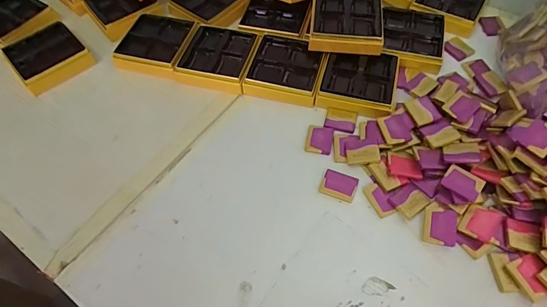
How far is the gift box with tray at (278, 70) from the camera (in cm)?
51.3
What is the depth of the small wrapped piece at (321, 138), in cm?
46.3
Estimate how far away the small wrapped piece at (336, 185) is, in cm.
42.9
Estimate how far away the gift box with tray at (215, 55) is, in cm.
52.6
